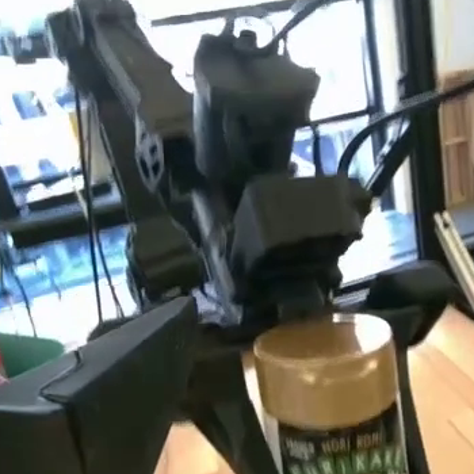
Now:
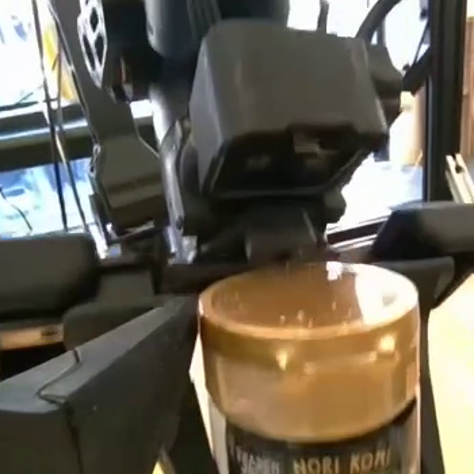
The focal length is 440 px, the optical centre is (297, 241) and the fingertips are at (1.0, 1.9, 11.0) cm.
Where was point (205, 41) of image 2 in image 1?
[248, 187]
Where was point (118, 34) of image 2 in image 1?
[170, 159]
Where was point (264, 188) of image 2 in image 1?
[287, 269]
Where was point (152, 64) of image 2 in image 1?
[195, 178]
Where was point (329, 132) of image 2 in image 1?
[327, 238]
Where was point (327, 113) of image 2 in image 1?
[324, 228]
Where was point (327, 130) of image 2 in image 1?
[325, 238]
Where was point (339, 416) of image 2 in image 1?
[346, 412]
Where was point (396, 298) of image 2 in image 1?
[378, 336]
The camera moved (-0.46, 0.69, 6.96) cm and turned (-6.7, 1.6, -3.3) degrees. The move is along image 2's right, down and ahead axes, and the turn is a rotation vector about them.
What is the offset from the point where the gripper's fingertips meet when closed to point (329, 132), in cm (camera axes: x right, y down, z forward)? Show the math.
Match in image 1: (327, 238)
Lens distortion: small
Without the rotation = (327, 238) rotated by (6.7, -1.6, 3.3) degrees = (316, 188)
Disparity in y = 188 - 132 = 56 px
Pixels from centre = 188 - 241 = -53 px
Depth = (focal length * move down - pixels from centre * move ahead) / disparity = (440 * 0.69 - (-53) * 6.96) / 56 = (303.6 - (-368.88)) / 56 = 672.48 / 56 = 12.0 cm
Right of the camera = (x - centre x) * depth / focal length = (329 - 297) * 12.0 / 440 = 0.9 cm
Down from the camera = (y - centre y) * depth / focal length = (132 - 241) * 12.0 / 440 = -3.0 cm
Offset = (right, down, depth) - fingertips = (0.9, -3.0, 12.0) - (1.0, 1.9, 11.0) = (-0.1, -4.9, 1.0) cm
Is that point where the fingertips would close? no
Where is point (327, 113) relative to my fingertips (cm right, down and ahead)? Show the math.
Match in image 1: (324, 228)
Lens distortion: small
Without the rotation = (324, 228) rotated by (6.7, -1.6, 3.3) degrees = (314, 177)
Disparity in y = 177 - 113 = 64 px
Pixels from centre = 177 - 241 = -64 px
Depth = (focal length * move down - pixels from centre * move ahead) / disparity = (440 * 0.69 - (-64) * 6.96) / 64 = (303.6 - (-445.44)) / 64 = 749.04 / 64 = 11.7 cm
Right of the camera = (x - centre x) * depth / focal length = (327 - 297) * 11.7 / 440 = 0.8 cm
Down from the camera = (y - centre y) * depth / focal length = (113 - 241) * 11.7 / 440 = -3.4 cm
Offset = (right, down, depth) - fingertips = (0.8, -3.4, 11.7) - (1.0, 1.9, 11.0) = (-0.2, -5.3, 0.7) cm
Is that point where the fingertips would close? no
